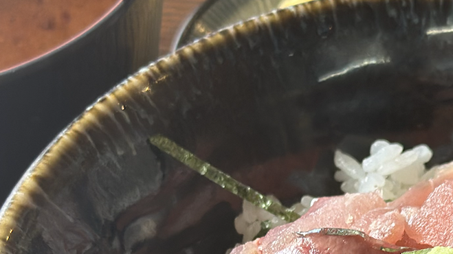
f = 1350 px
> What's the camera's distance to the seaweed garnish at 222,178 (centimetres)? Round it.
28 centimetres.
